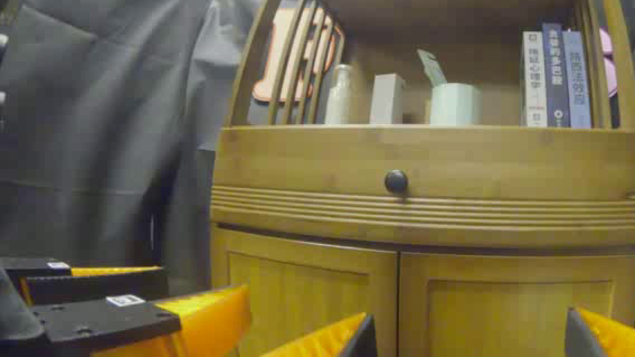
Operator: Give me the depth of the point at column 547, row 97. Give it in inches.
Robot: 17.8
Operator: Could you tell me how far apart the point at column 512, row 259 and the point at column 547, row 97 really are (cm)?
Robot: 32.4
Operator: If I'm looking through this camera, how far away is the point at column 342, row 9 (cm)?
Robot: 67.9
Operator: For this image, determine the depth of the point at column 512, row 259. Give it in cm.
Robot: 29.2
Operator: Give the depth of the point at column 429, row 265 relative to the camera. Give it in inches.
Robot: 13.0
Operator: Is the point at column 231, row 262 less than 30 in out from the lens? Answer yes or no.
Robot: Yes
